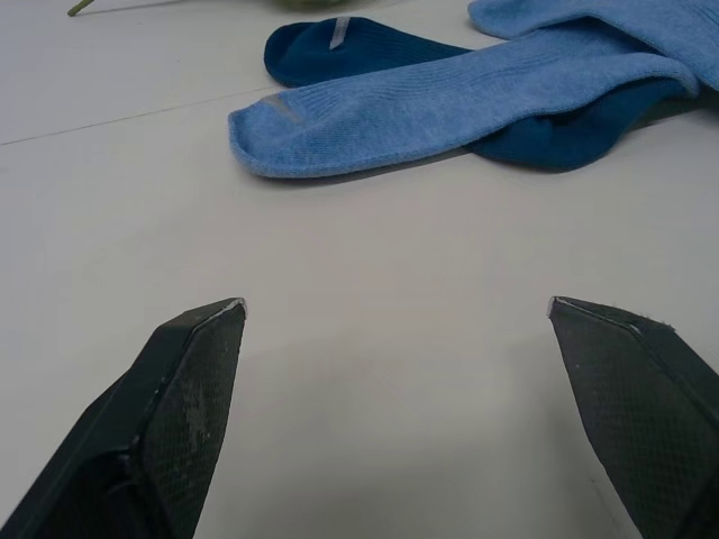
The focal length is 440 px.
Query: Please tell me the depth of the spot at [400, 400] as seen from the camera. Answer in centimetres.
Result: approx. 11.3 centimetres
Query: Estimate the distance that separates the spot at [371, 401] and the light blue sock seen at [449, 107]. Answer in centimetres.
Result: approx. 14.3 centimetres
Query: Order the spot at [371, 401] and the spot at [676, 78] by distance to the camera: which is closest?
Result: the spot at [371, 401]
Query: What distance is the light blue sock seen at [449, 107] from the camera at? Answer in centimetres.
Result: approx. 20.1 centimetres
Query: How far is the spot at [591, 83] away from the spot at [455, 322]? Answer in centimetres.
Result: approx. 13.6 centimetres
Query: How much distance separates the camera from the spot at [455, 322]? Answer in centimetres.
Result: approx. 12.7 centimetres
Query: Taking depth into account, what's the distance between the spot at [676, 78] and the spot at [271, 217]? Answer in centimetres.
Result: approx. 17.7 centimetres
